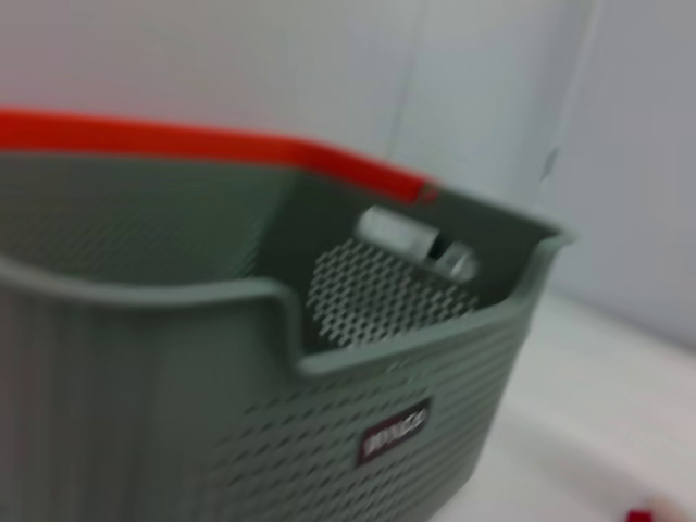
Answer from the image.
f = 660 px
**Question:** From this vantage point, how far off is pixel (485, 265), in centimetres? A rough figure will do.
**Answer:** 47 cm.

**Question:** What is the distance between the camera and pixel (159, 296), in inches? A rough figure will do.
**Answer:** 7 in.

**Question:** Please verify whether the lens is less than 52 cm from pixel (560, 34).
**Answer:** No.

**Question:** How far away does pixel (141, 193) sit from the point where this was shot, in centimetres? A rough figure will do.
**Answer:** 46 cm.

